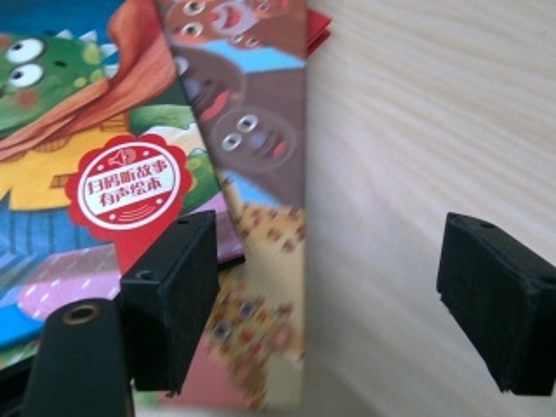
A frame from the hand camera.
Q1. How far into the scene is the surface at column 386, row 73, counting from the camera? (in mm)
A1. approx. 183 millimetres

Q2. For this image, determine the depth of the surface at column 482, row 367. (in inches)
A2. approx. 4.8 inches

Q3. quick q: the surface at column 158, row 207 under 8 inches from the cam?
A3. yep

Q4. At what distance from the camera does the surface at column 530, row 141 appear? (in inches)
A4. approx. 6.3 inches

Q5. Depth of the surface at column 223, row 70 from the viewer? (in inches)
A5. approx. 5.8 inches

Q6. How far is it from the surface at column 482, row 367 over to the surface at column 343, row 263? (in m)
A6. approx. 0.057 metres

